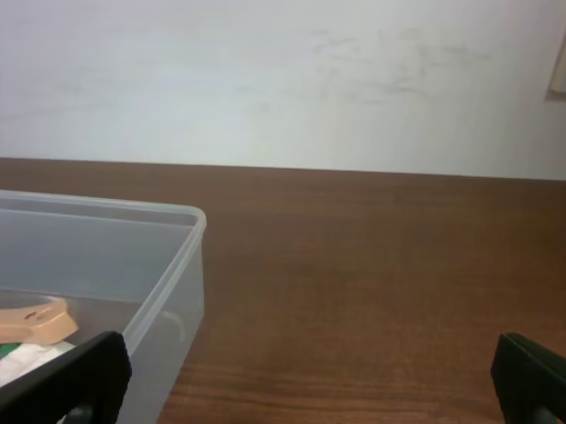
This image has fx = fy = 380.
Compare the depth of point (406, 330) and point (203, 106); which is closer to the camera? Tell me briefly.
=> Point (406, 330) is nearer.
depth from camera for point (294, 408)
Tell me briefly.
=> Maybe 265 millimetres.
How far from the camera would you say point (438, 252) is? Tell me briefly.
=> It's 425 millimetres away.
